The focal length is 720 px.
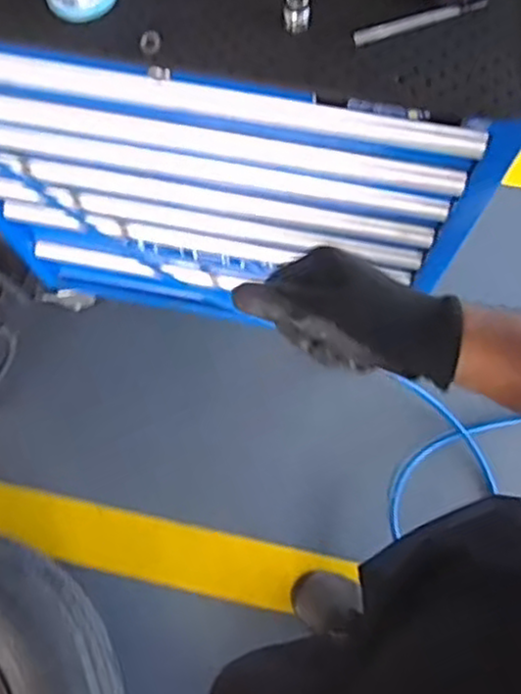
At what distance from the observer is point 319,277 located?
44.3 centimetres

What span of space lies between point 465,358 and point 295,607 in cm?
105.8

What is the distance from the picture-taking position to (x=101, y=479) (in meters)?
1.587

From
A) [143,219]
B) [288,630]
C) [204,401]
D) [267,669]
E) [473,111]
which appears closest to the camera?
[473,111]

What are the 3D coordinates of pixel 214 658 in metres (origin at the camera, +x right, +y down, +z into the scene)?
(-0.082, 0.549, 1.416)

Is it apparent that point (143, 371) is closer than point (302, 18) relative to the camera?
No

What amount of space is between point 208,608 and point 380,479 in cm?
39.9

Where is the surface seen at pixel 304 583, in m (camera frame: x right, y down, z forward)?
(0.079, 0.417, 1.394)

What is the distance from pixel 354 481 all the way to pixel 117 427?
0.509 metres

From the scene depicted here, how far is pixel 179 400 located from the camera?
1546 mm

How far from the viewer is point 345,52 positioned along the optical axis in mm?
588

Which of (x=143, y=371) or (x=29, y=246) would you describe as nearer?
(x=29, y=246)

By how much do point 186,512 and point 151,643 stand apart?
0.250m

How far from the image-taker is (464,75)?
23.02 inches

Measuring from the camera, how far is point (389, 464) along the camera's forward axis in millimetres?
1439

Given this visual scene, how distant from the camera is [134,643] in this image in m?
1.414

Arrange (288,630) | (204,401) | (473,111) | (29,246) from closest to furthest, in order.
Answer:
(473,111) < (29,246) < (288,630) < (204,401)

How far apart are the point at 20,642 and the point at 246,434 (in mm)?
533

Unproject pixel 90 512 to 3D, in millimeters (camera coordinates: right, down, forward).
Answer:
(-342, 321, 1524)

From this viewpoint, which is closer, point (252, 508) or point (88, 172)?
point (88, 172)

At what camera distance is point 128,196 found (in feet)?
3.170

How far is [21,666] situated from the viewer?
48.44 inches

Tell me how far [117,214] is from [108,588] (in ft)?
2.495
